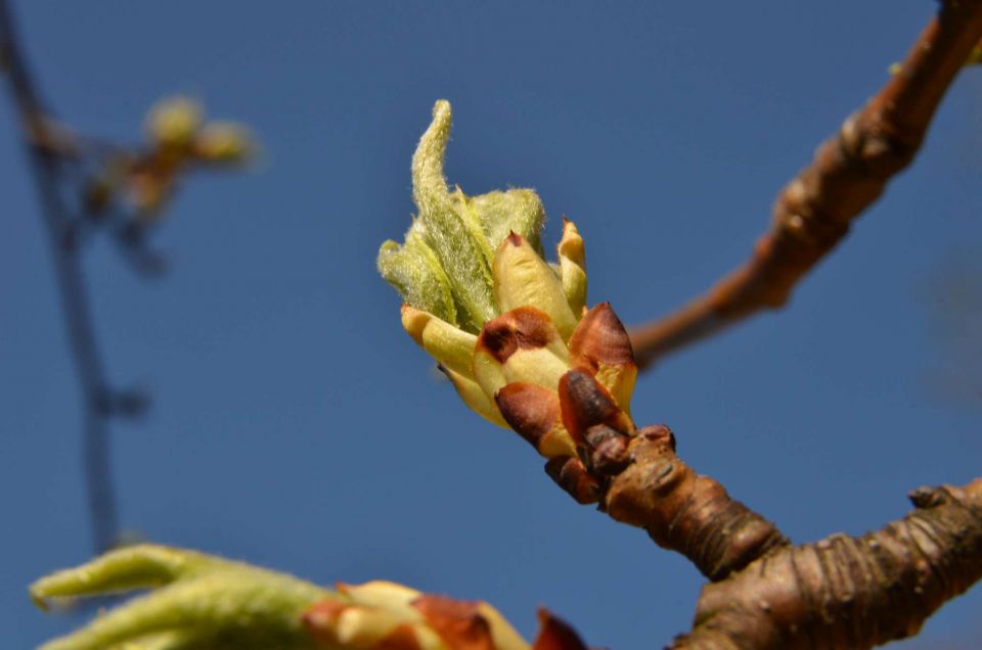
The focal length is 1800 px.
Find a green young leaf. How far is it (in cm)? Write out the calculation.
Position in the image: (451, 227)
Edges: (433, 108), (478, 329)
Span in pixels = sqrt((478 - 433)**2 + (329 - 108)**2) = 226 px
Physical span ~ 1.9 cm
Distance from the camera = focal length * physical span / span in pixels = 1800 * 1.9 / 226 = 15.1 cm
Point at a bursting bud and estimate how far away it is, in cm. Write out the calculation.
Position in the image: (503, 303)
Edges: (414, 155), (583, 440)
Span in pixels = sqrt((583 - 414)**2 + (440 - 155)**2) = 331 px
Physical span ~ 2.8 cm
Distance from the camera = focal length * physical span / span in pixels = 1800 * 2.8 / 331 = 15.2 cm
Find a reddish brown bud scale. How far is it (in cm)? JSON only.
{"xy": [517, 332], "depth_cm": 14.6}
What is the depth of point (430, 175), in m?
0.157
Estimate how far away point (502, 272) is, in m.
0.151
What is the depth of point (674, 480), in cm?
13.5
